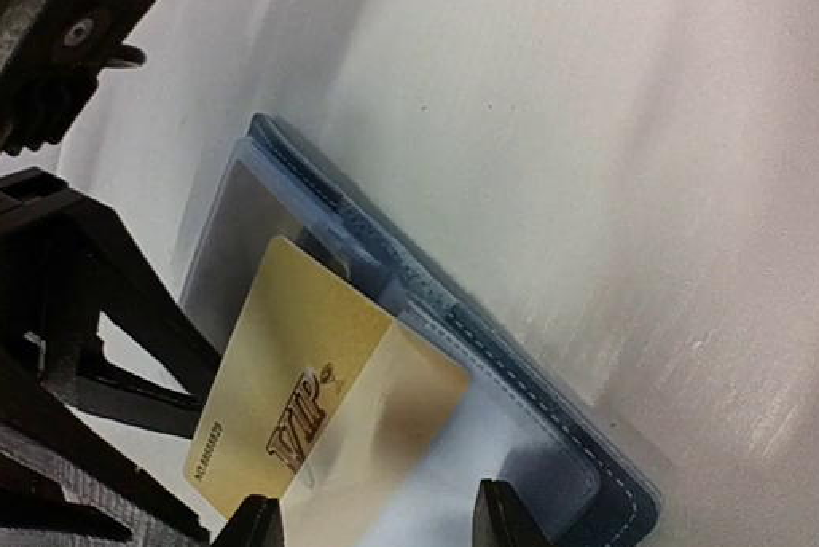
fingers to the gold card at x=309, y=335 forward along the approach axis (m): 0.04
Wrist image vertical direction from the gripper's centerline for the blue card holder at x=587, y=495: up
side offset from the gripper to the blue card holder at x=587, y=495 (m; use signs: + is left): -0.04
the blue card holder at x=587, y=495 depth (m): 0.08
